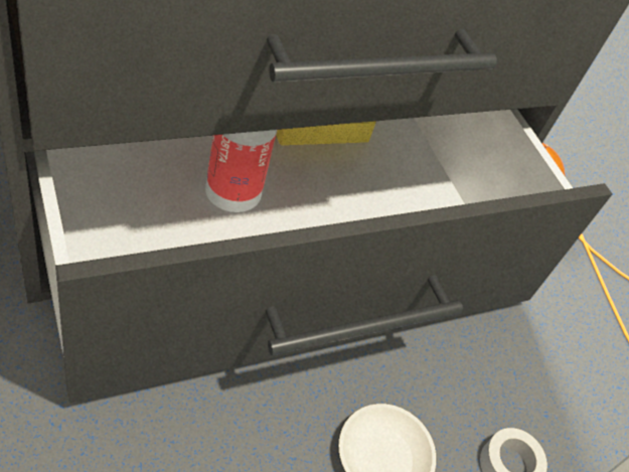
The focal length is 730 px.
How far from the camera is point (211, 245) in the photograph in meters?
0.457

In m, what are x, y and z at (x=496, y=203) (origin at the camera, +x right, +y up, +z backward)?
(0.135, 0.024, -0.537)

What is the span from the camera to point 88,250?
24.43 inches

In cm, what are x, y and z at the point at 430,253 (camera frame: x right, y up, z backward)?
(8.7, -1.3, -54.6)

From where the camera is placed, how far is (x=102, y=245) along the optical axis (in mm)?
627

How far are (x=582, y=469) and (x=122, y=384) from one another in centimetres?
38.0

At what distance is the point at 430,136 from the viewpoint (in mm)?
795

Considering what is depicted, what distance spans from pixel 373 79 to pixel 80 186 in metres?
0.300

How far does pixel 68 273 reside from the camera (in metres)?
0.424

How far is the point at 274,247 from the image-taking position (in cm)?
46.8

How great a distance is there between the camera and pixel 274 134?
2.049 feet

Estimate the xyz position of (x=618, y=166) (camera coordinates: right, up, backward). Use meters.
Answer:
(0.369, 0.084, -0.872)

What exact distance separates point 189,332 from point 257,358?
87 mm

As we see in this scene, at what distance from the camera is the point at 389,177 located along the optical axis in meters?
0.753

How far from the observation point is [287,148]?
747 mm

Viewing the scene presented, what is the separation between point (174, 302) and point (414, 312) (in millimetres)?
180
